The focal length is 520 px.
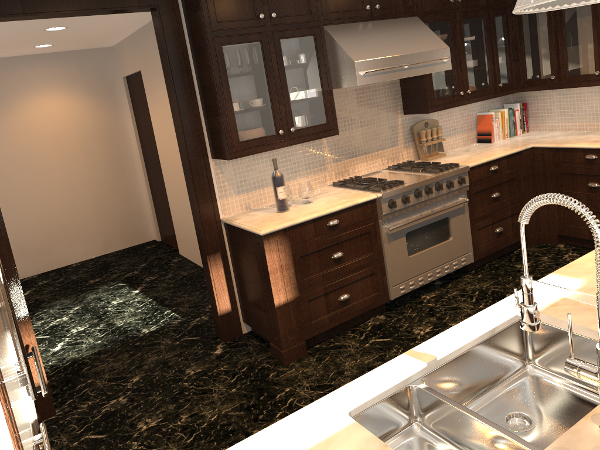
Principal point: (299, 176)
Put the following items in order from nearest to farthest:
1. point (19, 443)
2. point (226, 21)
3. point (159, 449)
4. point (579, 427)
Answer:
1. point (579, 427)
2. point (19, 443)
3. point (159, 449)
4. point (226, 21)

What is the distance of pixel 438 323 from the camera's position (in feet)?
11.6

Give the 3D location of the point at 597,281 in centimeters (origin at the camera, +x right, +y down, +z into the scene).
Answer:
(61, 22, 106)

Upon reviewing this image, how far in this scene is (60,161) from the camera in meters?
6.36

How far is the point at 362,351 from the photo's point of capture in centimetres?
335

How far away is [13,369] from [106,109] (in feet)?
16.7

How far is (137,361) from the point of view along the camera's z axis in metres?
3.71

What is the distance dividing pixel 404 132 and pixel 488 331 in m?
3.08

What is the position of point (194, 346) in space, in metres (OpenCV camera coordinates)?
(-0.78, 1.25, 3.80)

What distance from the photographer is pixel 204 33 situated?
3.26 metres

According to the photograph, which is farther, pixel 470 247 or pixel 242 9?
pixel 470 247

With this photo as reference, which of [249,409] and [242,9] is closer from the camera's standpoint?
[249,409]

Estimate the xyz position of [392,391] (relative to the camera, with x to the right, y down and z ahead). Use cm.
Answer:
(26, 60, 144)

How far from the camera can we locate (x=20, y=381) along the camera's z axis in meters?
2.11

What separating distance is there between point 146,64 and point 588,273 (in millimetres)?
4820

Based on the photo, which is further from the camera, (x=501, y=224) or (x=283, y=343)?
(x=501, y=224)

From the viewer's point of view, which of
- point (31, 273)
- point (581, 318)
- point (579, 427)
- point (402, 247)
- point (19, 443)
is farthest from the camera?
point (31, 273)

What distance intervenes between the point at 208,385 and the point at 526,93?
13.3ft

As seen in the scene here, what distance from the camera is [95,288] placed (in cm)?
544

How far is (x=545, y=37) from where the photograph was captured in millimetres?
4564

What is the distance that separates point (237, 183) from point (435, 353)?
2422 mm

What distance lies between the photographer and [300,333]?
339 cm

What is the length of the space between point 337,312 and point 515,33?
3109 mm
